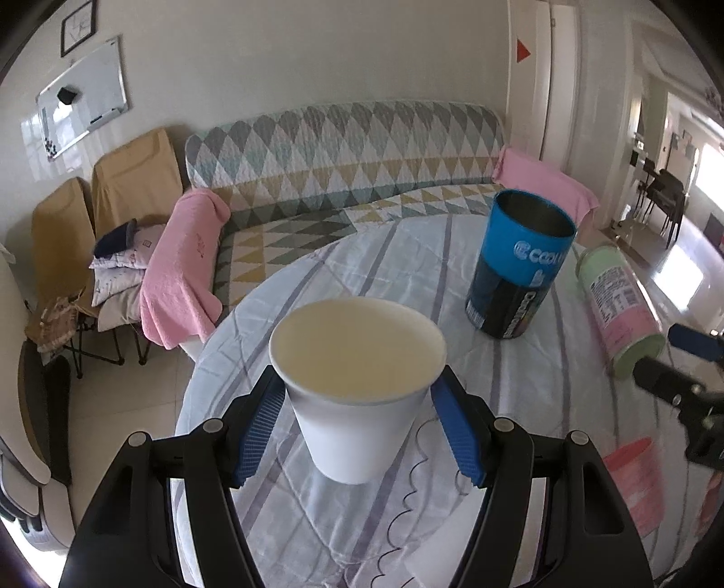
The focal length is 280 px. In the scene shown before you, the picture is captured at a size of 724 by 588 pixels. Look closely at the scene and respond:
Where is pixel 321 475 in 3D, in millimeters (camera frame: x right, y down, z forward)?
(-21, 109, 145)

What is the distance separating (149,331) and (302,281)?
599mm

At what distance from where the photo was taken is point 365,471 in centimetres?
12.4

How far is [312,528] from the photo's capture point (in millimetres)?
120

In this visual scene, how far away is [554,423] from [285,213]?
3.731 ft

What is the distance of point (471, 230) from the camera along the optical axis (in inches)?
12.83

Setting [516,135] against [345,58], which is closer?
[345,58]

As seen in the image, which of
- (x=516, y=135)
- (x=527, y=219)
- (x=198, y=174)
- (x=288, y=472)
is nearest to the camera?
(x=288, y=472)

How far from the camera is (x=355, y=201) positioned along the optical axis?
1.164 metres

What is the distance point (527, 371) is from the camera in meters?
0.187

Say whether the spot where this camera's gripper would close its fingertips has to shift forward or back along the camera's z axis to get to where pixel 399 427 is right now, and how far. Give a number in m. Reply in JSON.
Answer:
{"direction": "back", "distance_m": 0.026}

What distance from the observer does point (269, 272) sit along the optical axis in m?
0.824

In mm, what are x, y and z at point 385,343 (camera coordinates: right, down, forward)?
(12, 19, 112)

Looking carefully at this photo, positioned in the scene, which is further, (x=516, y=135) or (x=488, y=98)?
(x=516, y=135)

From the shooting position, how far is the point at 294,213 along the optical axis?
3.654 feet

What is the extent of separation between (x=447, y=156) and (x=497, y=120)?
45.8 cm

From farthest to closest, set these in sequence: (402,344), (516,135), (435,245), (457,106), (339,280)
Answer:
(516,135)
(457,106)
(435,245)
(339,280)
(402,344)

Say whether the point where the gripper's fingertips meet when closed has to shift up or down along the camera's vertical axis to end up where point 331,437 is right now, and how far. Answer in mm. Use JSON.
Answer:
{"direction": "down", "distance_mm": 22}

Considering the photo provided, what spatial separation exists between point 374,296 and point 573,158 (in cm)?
270.2

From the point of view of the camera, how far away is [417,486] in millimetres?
138

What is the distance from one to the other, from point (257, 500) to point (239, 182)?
1101 mm

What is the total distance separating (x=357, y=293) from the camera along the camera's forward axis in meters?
0.257

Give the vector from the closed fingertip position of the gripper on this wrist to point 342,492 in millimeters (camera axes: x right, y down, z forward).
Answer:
(-8, 82, 7)

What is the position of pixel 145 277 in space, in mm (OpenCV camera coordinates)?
(-524, -52, 551)

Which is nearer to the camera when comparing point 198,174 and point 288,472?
point 288,472

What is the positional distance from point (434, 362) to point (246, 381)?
0.152 meters

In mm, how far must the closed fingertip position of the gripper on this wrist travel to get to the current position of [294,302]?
136
